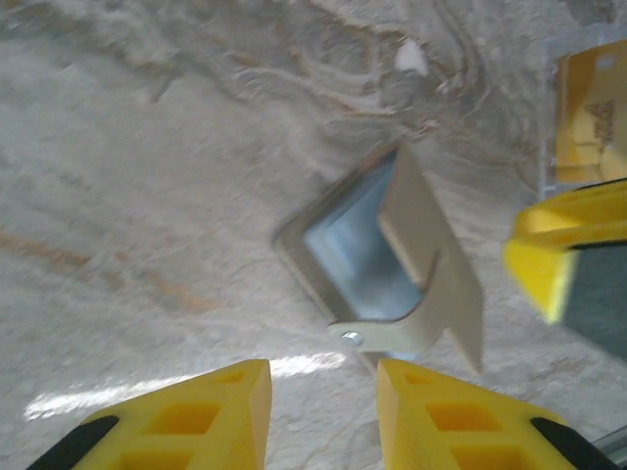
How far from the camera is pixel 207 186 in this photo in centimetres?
16.4

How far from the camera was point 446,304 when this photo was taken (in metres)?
0.17

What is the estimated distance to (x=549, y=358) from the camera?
0.30 m

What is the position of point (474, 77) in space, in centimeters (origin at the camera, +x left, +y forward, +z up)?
(-9.5, 23.1, 9.5)

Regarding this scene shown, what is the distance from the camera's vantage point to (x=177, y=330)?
16.5cm

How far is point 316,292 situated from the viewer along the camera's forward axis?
0.19m

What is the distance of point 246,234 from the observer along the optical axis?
17.5cm

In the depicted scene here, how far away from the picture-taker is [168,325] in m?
0.16

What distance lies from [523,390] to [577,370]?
7.2 centimetres

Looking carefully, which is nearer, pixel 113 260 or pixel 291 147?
pixel 113 260

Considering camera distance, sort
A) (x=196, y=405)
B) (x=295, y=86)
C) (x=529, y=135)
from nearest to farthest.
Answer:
1. (x=196, y=405)
2. (x=295, y=86)
3. (x=529, y=135)

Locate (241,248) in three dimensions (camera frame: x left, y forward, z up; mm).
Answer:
(35, 174, -6)

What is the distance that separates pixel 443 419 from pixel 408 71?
0.18 meters

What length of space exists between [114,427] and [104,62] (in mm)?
134

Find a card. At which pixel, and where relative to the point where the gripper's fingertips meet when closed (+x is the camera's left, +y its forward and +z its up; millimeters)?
(588, 117), offset (-178, 159, 113)

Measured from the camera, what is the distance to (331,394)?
205 mm

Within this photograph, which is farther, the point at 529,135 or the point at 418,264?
the point at 529,135

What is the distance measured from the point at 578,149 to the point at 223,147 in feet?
0.78
